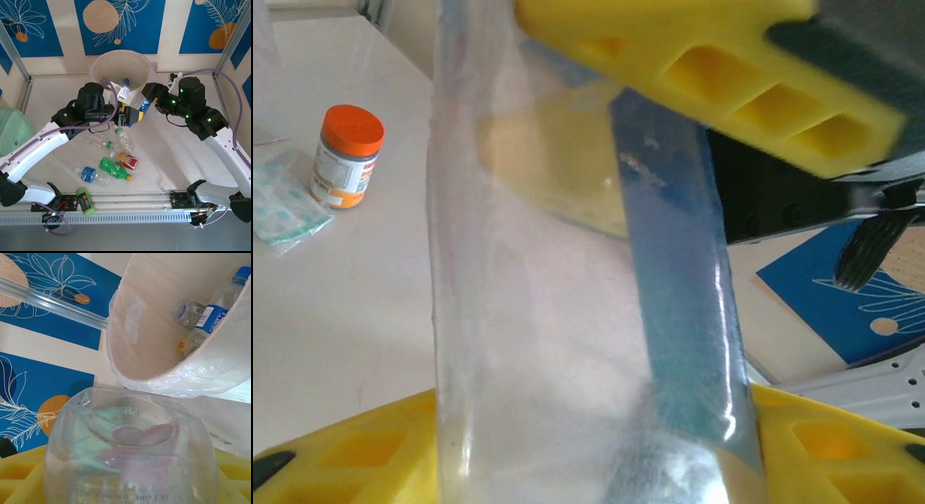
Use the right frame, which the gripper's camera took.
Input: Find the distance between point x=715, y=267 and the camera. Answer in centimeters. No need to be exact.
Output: 7
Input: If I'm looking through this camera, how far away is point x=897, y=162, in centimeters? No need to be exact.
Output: 6
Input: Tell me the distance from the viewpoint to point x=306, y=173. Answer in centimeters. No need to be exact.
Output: 45
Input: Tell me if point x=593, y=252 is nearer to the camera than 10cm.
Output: yes
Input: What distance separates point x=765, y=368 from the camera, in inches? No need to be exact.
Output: 30
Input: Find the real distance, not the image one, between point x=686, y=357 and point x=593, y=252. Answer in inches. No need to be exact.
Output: 1
